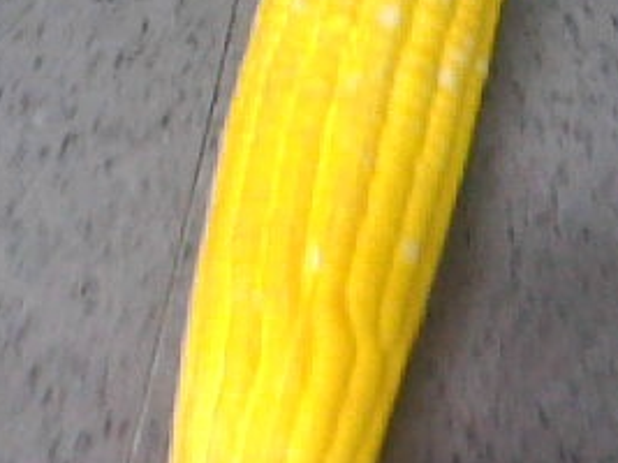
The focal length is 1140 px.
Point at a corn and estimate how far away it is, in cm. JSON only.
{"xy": [362, 72], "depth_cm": 22.2}
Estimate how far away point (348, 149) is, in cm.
21.9
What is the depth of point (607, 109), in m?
0.267
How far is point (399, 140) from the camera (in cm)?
22.1
